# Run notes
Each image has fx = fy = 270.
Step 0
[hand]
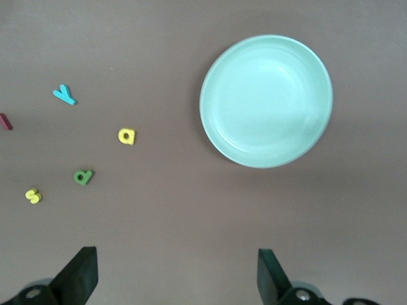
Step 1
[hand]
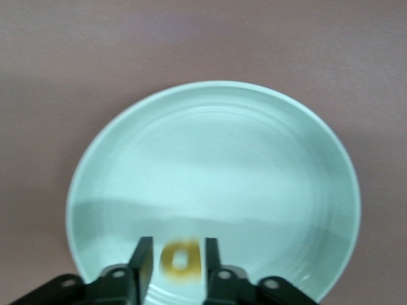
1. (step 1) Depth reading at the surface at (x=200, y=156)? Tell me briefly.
Roughly 19.3 cm.
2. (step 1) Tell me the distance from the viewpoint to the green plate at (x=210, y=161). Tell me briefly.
Depth: 19.5 cm.
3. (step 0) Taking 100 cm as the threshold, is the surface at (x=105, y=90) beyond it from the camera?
no
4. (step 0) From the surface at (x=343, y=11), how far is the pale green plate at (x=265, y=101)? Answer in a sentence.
My estimate is 16.7 cm.
